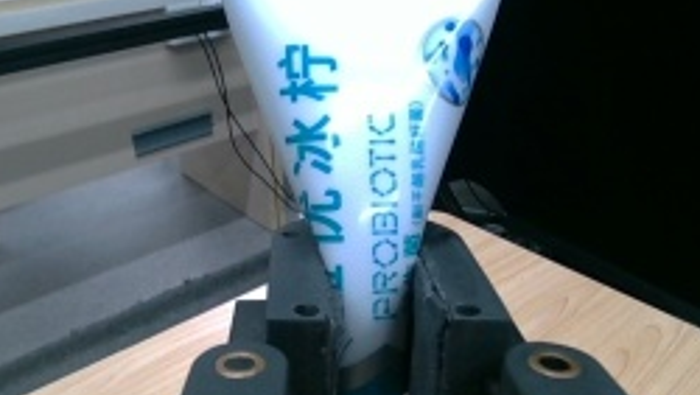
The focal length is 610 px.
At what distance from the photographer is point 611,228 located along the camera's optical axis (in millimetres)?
848

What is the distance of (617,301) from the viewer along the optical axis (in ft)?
1.604

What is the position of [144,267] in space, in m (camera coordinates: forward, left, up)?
(1.592, 0.556, -0.189)

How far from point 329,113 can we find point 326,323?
2.8 centimetres

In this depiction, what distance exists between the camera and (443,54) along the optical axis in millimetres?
84

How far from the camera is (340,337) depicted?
0.091 m

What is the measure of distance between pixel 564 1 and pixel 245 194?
1161mm

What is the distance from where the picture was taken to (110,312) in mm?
1417

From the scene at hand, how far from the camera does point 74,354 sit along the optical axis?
4.241ft

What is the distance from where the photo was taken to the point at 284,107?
0.276ft

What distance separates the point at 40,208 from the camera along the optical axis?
1891 mm

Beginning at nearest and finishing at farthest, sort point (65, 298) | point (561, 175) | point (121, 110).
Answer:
1. point (561, 175)
2. point (121, 110)
3. point (65, 298)

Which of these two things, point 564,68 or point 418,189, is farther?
point 564,68

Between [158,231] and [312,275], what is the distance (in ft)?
5.796

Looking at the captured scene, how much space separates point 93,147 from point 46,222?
0.650 meters

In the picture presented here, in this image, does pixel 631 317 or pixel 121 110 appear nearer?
pixel 631 317

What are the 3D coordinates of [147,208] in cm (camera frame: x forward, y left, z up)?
(187.6, 64.2, -3.6)

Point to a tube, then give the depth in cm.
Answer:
(365, 110), 8.4 cm
